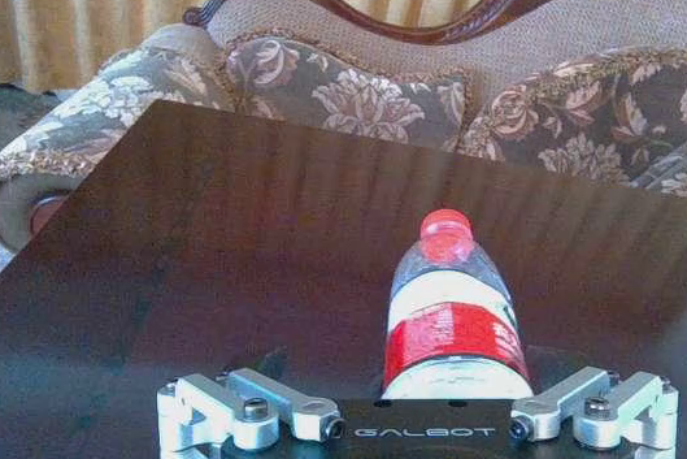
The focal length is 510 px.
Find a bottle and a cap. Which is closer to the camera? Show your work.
Bottle: at (453, 347), depth: about 21.0 cm
Cap: at (448, 243), depth: about 28.3 cm
Compare the depths: 21.0 < 28.3
Answer: bottle
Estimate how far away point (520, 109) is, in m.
1.44
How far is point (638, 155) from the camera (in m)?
1.50
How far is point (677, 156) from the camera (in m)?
1.35
